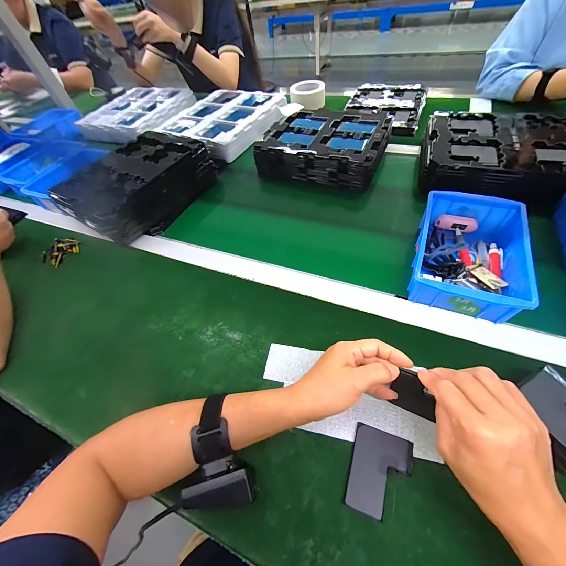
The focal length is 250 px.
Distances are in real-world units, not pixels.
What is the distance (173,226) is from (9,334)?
32.7cm

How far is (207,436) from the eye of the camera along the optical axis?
0.816 ft

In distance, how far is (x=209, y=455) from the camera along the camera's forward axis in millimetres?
247

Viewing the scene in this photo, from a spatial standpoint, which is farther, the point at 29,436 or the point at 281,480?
the point at 29,436

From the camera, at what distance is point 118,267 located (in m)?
0.479

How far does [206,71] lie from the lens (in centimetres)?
86.3

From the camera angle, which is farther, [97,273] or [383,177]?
[383,177]

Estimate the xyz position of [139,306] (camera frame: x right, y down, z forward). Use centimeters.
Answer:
(-23.9, 3.9, 42.1)

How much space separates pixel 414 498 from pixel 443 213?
408mm

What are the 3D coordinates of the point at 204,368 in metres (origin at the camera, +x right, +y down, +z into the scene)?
(-0.111, 0.120, 0.356)

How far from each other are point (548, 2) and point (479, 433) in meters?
0.975

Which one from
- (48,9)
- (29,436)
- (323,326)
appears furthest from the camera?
(48,9)

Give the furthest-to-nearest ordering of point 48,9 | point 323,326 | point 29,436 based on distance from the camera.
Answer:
point 48,9 > point 29,436 > point 323,326

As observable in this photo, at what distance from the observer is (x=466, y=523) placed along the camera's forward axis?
0.239 metres

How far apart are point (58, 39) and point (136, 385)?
152.0 cm

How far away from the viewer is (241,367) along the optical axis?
13.80 inches

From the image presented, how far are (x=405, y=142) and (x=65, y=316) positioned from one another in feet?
2.628

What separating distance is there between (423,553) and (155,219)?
63.2cm

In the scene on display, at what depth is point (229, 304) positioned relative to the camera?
0.417 meters

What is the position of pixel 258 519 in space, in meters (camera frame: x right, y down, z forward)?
(-0.025, 0.241, 0.259)

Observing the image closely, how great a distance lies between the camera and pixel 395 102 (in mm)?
711

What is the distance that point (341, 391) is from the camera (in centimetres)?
24.6

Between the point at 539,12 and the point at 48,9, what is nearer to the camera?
the point at 539,12
